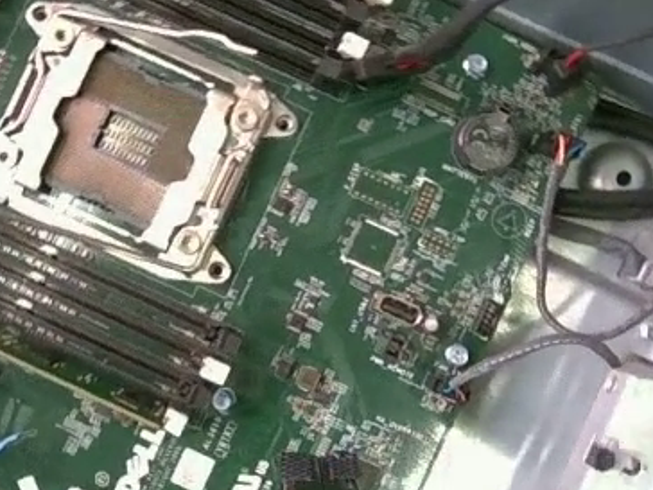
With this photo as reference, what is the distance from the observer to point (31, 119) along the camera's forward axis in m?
0.24

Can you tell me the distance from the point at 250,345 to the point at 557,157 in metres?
0.12

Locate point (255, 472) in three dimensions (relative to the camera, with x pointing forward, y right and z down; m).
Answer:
(0.241, -0.025, 0.079)

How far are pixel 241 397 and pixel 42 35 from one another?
14.3 cm

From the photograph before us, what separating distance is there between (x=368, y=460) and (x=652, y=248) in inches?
5.28

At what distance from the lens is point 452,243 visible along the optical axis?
0.25 meters

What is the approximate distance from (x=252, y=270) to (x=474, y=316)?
7.9 centimetres

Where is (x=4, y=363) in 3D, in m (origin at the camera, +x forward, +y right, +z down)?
(0.238, -0.112, 0.041)

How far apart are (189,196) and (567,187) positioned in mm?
138

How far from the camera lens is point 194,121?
0.24m

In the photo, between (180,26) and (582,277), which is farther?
(582,277)

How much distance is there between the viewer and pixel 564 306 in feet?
0.88

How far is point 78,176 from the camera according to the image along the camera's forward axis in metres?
0.24

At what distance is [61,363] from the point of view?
237 mm

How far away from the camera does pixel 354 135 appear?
0.25 metres

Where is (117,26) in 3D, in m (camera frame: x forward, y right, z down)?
(0.242, -0.073, -0.076)

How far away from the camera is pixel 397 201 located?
24.9 cm

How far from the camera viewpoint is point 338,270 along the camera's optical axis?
0.809ft

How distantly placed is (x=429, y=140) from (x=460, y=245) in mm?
38

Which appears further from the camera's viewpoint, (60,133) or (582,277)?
(582,277)
